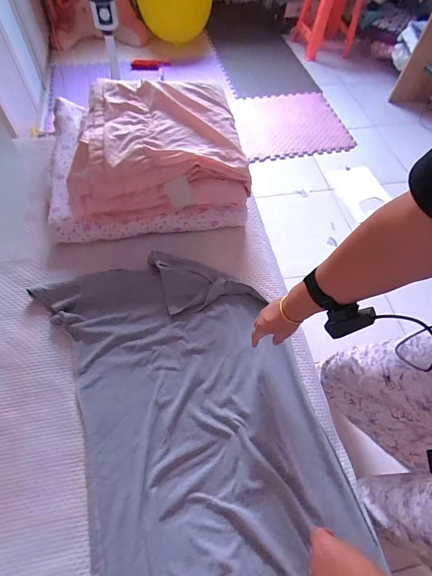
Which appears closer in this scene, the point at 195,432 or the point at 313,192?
the point at 195,432

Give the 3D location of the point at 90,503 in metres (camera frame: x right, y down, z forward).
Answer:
(-0.230, 0.396, 0.571)

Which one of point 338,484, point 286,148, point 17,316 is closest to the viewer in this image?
point 338,484

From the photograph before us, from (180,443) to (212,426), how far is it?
0.07 m

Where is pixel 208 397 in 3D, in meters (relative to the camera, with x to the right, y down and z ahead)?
(-0.017, 0.238, 0.676)

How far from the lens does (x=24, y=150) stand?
1.04 meters

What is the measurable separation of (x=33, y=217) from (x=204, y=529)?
0.95 meters

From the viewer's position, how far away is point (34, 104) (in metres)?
2.05

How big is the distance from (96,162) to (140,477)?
71.4 cm

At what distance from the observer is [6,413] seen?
65.5cm

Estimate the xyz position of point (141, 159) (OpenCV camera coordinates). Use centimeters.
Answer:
(-18.4, -31.6, 77.0)

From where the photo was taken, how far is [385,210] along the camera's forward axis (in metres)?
0.36

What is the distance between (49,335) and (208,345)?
379 mm

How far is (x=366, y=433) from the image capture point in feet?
3.30

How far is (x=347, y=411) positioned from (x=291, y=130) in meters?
1.75

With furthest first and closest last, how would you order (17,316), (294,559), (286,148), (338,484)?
(286,148)
(17,316)
(338,484)
(294,559)

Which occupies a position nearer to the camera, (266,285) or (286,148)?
(266,285)

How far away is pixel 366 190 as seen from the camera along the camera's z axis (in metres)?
1.80

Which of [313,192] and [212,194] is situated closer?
[212,194]

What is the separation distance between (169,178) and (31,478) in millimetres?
708

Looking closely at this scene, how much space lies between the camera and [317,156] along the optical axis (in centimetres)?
192.3

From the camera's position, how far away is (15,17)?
5.978 ft

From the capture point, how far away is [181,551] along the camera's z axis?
554 mm
